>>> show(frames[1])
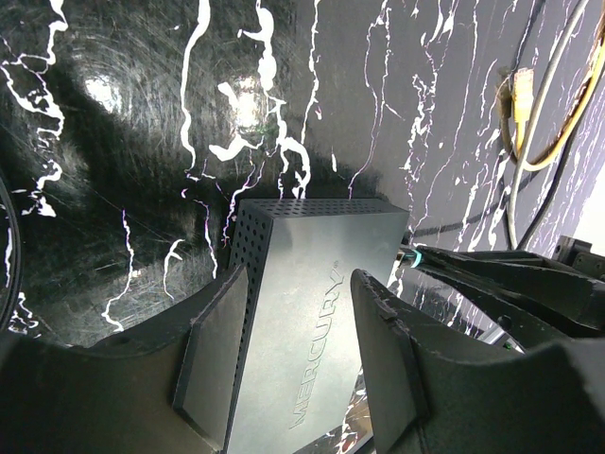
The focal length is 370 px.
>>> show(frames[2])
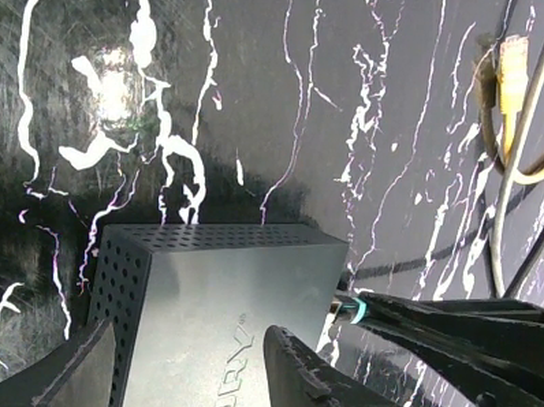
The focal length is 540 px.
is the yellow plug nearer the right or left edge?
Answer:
Right
